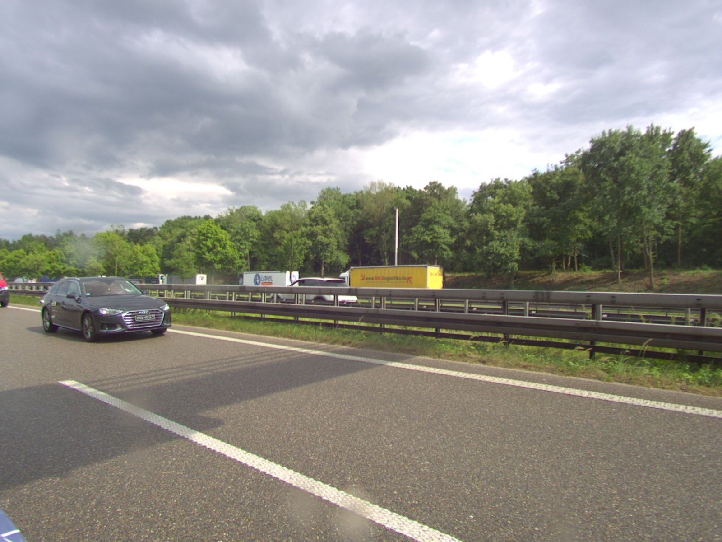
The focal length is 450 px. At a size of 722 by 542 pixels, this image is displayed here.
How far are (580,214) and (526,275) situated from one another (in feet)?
32.5

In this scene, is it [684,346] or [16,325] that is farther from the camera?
[16,325]

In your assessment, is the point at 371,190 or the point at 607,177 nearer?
the point at 607,177

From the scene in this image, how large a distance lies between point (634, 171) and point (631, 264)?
22.2 meters

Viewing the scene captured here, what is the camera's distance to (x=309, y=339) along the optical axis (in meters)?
9.72

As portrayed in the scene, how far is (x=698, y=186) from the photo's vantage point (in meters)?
48.6

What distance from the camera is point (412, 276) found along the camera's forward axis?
5156 cm

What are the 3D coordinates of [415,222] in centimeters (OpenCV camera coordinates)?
(819, -712, 6936)

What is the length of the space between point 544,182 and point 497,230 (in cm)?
1138

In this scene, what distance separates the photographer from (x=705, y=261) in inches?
2265

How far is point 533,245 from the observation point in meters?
49.5

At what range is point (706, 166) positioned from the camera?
46637 millimetres

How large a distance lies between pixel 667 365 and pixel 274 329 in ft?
25.0

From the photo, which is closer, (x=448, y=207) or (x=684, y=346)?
(x=684, y=346)

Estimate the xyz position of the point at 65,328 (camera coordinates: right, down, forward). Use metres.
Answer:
(-7.09, 1.34, 10.35)

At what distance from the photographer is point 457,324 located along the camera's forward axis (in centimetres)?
831

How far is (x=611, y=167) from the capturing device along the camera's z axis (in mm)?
46690

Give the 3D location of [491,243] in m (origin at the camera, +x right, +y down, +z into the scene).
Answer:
(13.81, -2.81, 48.92)

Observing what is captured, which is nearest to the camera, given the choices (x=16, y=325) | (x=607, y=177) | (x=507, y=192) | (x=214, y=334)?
(x=214, y=334)

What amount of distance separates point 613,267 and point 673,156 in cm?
1855

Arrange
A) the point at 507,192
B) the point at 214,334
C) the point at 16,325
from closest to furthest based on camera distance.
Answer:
the point at 214,334, the point at 16,325, the point at 507,192

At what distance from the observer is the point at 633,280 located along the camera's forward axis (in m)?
49.2

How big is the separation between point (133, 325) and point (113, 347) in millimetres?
720
